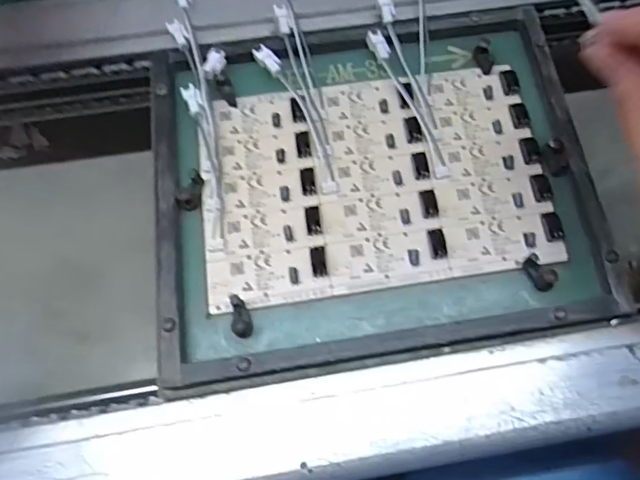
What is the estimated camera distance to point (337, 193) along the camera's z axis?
293mm

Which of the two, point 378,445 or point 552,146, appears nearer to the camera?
point 378,445

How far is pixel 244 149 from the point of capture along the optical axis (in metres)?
0.307

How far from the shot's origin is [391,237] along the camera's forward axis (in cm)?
28.3

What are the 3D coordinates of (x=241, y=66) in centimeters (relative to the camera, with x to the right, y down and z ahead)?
(-4.7, -10.6, 32.1)

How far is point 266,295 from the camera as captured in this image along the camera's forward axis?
0.913 feet

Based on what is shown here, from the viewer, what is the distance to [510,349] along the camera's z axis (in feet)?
0.829

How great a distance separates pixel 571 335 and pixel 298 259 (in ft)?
0.484

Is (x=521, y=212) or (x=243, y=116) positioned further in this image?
(x=243, y=116)

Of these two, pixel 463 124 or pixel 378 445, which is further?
pixel 463 124

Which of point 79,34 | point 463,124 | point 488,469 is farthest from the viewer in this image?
point 488,469

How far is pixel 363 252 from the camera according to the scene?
0.925 feet

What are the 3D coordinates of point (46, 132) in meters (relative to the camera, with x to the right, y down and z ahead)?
(-0.216, -0.086, 0.434)

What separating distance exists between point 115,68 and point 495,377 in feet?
0.953

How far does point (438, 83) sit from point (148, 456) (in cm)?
25.5

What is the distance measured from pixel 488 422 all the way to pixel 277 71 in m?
0.224

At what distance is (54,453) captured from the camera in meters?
0.250

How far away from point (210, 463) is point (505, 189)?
0.683ft

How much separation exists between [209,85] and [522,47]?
19.3 cm

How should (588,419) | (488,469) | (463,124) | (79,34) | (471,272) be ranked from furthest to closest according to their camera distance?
(488,469)
(79,34)
(463,124)
(471,272)
(588,419)

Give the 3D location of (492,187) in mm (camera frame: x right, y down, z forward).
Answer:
(99, -30, 288)

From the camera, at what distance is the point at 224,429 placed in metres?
0.248

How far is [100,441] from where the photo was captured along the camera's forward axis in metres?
0.251
